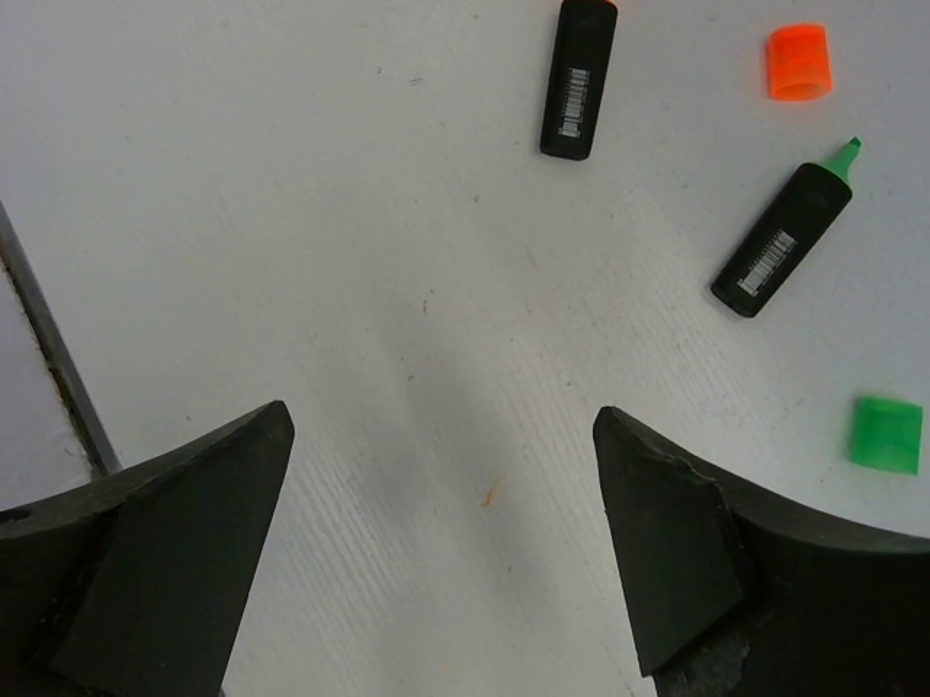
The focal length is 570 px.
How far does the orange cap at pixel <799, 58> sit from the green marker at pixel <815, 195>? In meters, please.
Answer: 0.068 m
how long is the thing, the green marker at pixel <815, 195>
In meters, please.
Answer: 0.100 m
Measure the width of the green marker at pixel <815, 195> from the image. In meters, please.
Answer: 0.026 m
